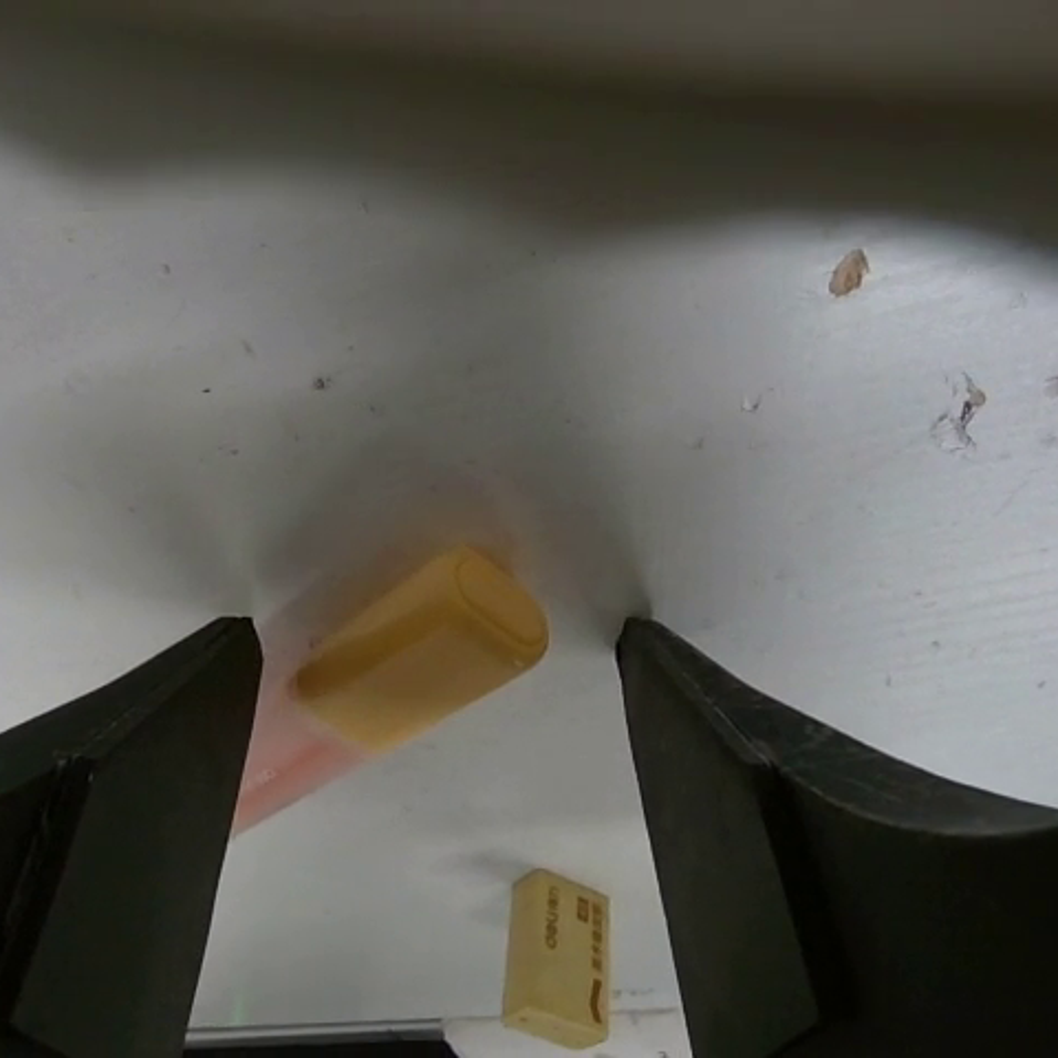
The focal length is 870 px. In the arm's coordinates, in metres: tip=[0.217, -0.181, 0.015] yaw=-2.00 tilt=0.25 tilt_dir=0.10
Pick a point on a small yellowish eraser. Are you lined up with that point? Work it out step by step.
Small yellowish eraser: pixel (556, 970)
Where the gripper would land: (437, 635)
Gap right in the image ≈ 0.027 m
Gap up in the image ≈ -0.087 m
Image right, in the arm's axes = (cos(yaw), sin(yaw)) = (cos(-2.00), sin(-2.00)) = (-0.416, -0.909)
Image up, in the arm's axes = (-sin(yaw), cos(yaw)) = (0.909, -0.416)
Move = gap right · image right + gap up · image up = 0.027 · (-0.416, -0.909) + (-0.087) · (0.909, -0.416) = (-0.090, 0.012) m
Goal = tip + move = (0.217, -0.181) + (-0.090, 0.012) = (0.127, -0.169) m
Distance to move = √((-0.090)² + 0.012²) = 0.091 m
Lined up (within 0.02 m)? 0.091 ≥ 0.02, so no
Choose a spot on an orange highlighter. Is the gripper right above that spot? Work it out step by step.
Orange highlighter: pixel (457, 629)
Where the gripper would land: (437, 635)
Gap right in the image ≈ 0.006 m
Gap up in the image ≈ 0.016 m
Image right, in the arm's axes = (cos(yaw), sin(yaw)) = (cos(-2.00), sin(-2.00)) = (-0.416, -0.909)
Image up, in the arm's axes = (-sin(yaw), cos(yaw)) = (0.909, -0.416)
Move = gap right · image right + gap up · image up = 0.006 · (-0.416, -0.909) + 0.016 · (0.909, -0.416) = (0.012, -0.012) m
Goal = tip + move = (0.217, -0.181) + (0.012, -0.012) = (0.229, -0.193) m
Distance to move = √(0.012² + (-0.012)²) = 0.017 m
Lined up (within 0.02 m)? 0.017 < 0.02, so yes
